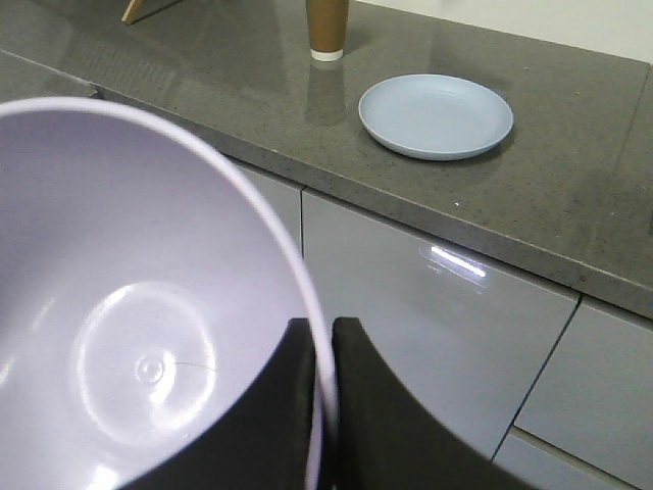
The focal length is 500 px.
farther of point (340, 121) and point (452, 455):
Point (340, 121)
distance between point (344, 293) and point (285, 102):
329 millimetres
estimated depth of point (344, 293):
838 millimetres
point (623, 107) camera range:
809 millimetres
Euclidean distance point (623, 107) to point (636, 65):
177 millimetres
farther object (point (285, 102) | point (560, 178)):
Point (285, 102)
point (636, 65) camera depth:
921 millimetres
